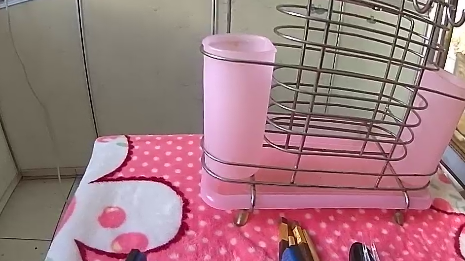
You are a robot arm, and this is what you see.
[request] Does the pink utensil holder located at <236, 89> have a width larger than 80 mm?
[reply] no
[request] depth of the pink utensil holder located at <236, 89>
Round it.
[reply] About 23 cm from the camera.
